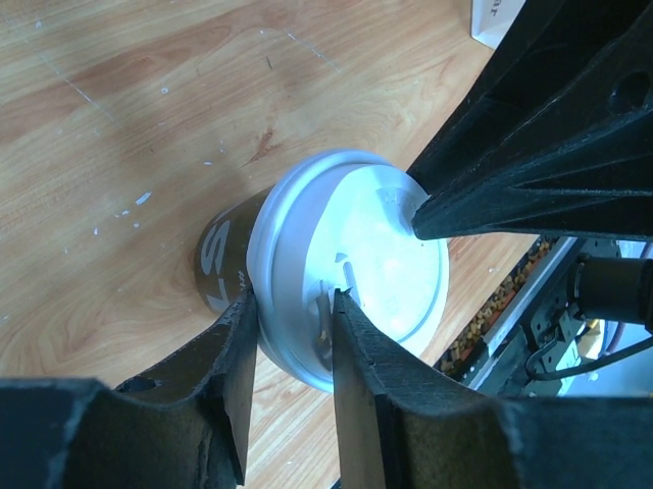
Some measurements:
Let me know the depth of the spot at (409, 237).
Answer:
The camera is 16.4 centimetres from the spot at (409, 237).
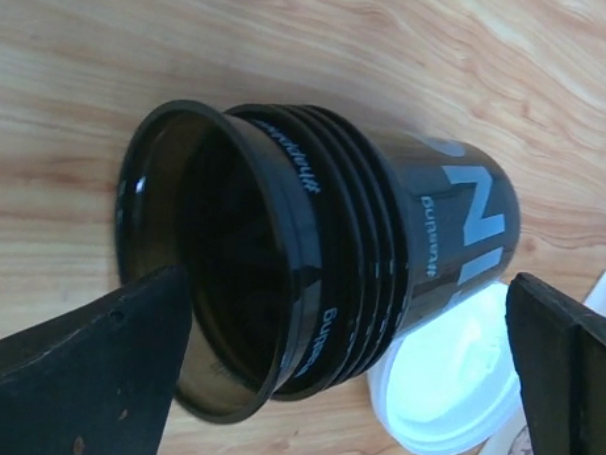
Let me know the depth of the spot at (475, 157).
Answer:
The camera is 20.0 centimetres from the spot at (475, 157).
